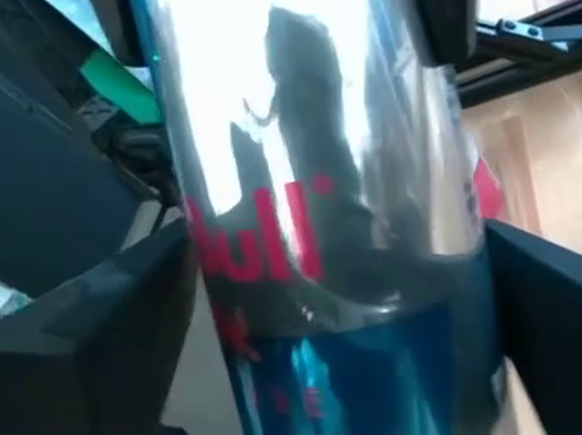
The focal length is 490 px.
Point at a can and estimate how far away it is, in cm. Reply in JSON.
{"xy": [323, 166], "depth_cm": 6.9}
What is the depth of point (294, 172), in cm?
6.9
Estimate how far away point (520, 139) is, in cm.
40.9
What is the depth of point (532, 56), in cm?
40.8
